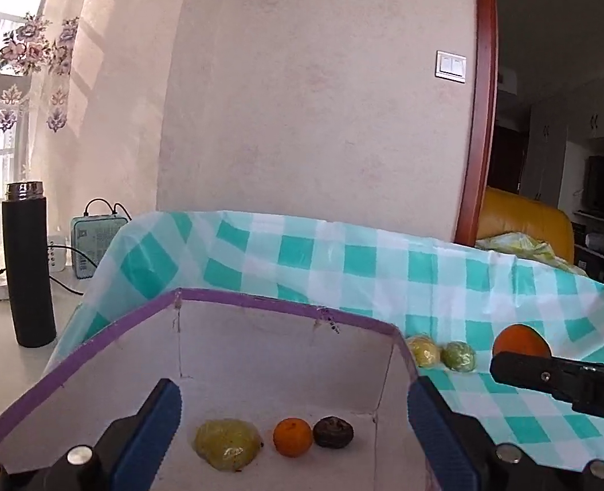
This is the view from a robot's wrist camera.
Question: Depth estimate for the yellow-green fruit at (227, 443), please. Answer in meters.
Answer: 0.272 meters

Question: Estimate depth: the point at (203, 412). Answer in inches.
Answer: 13.3 inches

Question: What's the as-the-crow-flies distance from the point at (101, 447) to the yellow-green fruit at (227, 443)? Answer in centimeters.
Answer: 23.8 centimeters

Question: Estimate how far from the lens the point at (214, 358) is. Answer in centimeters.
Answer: 38.5 centimeters

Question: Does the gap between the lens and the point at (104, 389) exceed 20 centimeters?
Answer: Yes

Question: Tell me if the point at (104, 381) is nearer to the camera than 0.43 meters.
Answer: Yes

